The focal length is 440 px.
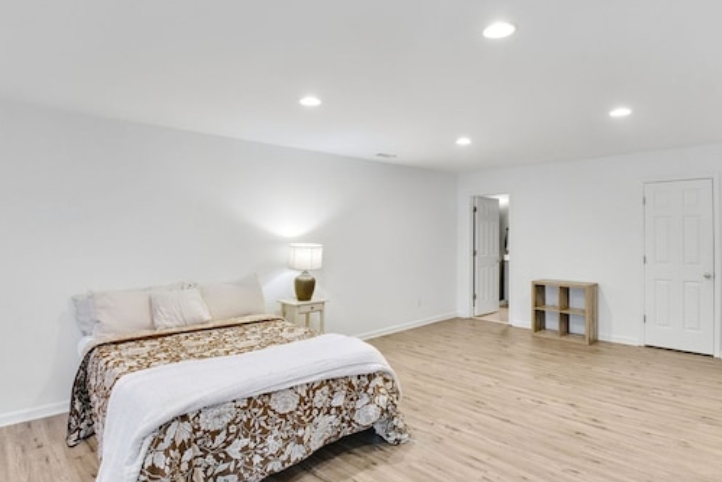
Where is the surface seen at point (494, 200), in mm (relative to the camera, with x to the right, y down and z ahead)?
(2275, -693, 7303)

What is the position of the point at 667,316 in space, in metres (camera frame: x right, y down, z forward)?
(3.60, 0.88, 4.96)

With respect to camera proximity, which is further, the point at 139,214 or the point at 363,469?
the point at 139,214

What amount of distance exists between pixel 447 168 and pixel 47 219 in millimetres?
4892

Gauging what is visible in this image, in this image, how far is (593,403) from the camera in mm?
3510

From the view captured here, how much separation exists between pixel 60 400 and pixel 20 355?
1.52 feet

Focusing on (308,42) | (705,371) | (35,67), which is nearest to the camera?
(308,42)

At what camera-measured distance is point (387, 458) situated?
9.01 ft

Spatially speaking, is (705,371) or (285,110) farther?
(705,371)

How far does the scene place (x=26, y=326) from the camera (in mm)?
3453

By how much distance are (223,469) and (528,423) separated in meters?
2.13

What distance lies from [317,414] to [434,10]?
2.26 meters

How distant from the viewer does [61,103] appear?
338cm

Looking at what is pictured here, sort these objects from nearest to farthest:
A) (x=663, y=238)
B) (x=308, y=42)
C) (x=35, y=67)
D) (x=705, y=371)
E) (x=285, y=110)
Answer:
1. (x=308, y=42)
2. (x=35, y=67)
3. (x=285, y=110)
4. (x=705, y=371)
5. (x=663, y=238)

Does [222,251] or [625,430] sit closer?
[625,430]

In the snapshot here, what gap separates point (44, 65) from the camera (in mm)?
2642

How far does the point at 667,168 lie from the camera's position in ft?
16.1

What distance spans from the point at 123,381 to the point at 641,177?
5.61 meters

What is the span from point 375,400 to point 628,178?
4.38 m

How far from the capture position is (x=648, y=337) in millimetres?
5114

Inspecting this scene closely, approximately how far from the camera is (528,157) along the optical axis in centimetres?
546

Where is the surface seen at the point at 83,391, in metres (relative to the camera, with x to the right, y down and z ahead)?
(-1.91, 1.03, 3.13)

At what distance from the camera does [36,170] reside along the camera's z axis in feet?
11.4
